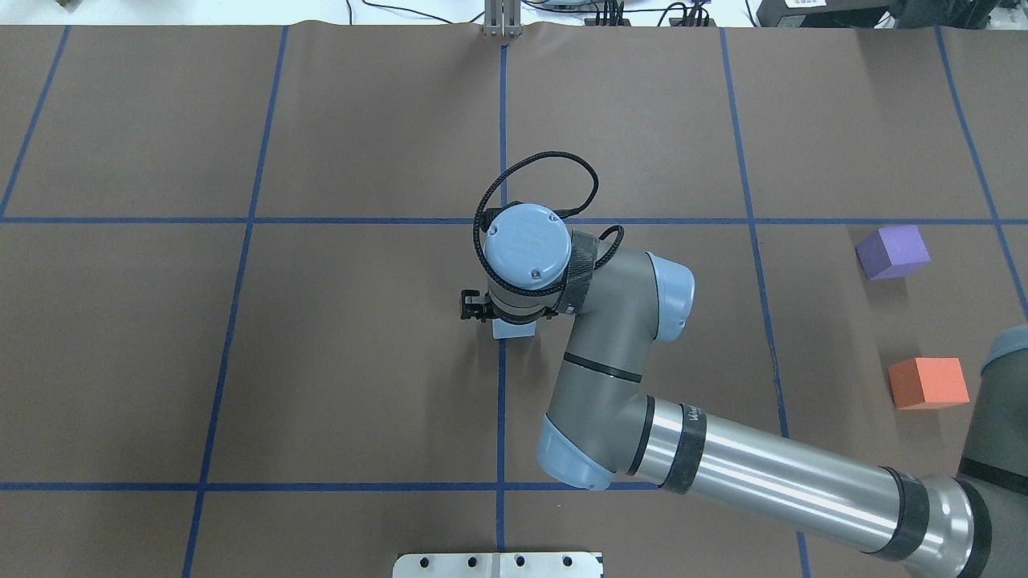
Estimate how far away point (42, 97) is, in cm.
97.4
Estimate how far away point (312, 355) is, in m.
0.819
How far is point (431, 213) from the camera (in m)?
0.901
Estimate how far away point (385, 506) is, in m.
0.749
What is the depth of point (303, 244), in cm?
88.8
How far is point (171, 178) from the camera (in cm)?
92.5
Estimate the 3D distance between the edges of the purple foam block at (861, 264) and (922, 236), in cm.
8.8
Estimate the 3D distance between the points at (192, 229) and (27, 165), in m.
0.306
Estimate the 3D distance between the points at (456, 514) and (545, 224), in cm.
45.7
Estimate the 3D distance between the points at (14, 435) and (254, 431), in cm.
31.9
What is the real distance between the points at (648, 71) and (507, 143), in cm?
30.0
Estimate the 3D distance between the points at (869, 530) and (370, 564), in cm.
56.7
